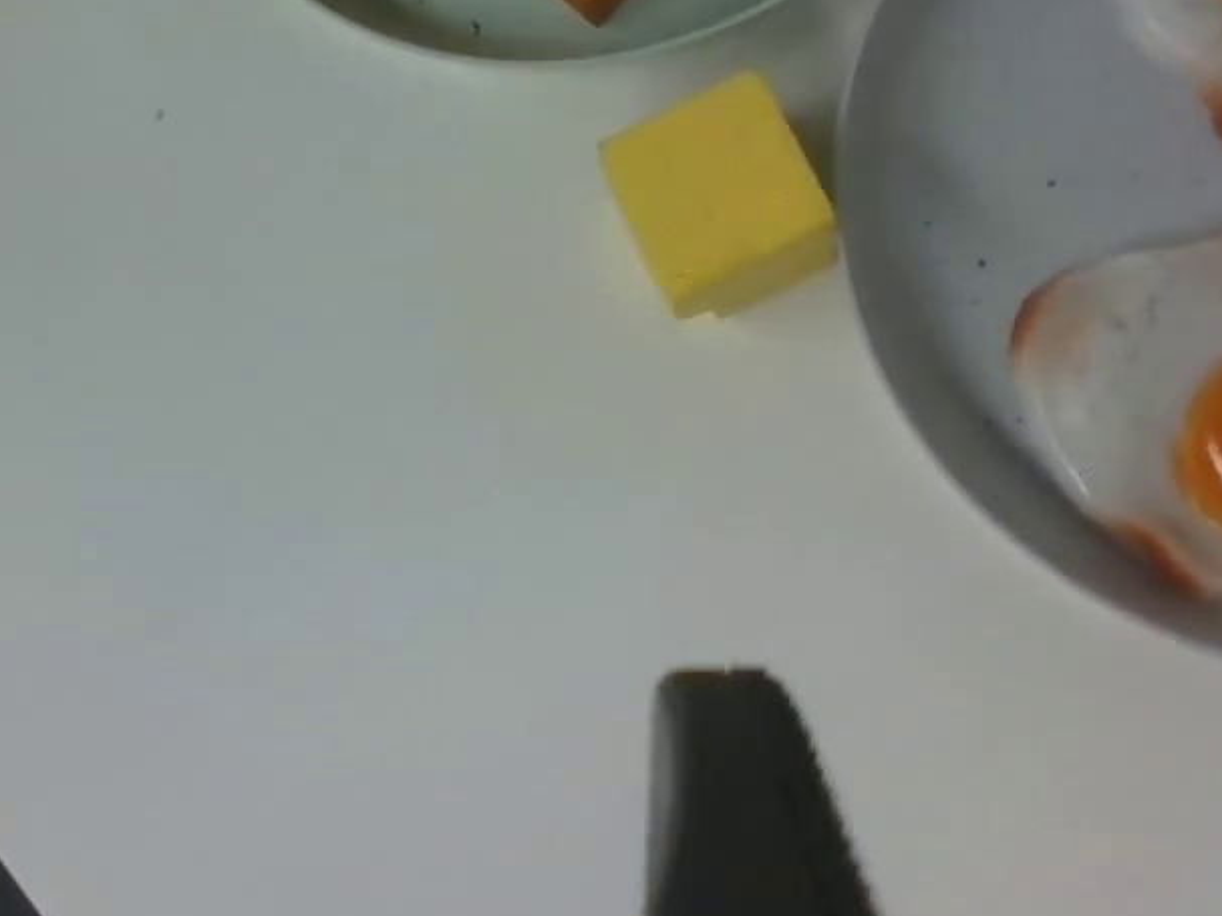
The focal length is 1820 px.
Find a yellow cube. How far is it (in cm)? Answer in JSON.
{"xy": [713, 180], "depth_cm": 35.3}
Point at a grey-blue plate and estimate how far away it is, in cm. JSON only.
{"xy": [1035, 160], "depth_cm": 37.0}
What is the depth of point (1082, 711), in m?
0.351
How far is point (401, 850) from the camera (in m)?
0.377
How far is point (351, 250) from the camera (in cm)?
40.5
